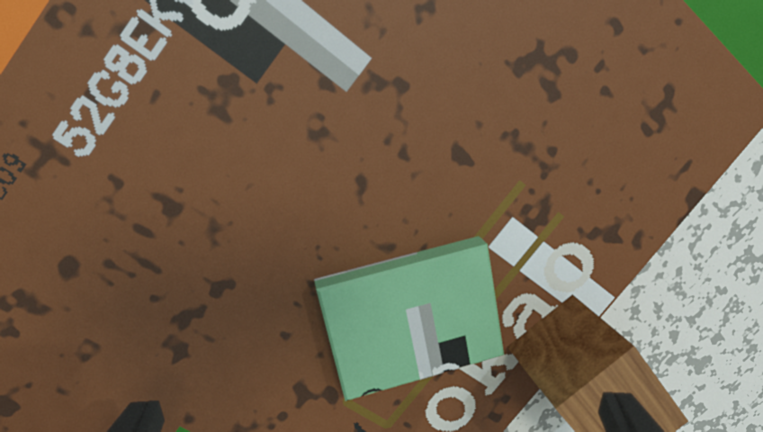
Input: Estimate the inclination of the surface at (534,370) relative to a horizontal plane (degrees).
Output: 90
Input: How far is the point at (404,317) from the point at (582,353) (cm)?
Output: 5.2
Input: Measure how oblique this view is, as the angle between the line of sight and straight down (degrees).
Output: 20
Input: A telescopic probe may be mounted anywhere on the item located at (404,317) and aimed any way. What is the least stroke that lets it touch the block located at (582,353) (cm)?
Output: 0.5
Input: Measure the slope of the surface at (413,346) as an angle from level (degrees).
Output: 0
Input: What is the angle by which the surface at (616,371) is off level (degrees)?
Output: 0
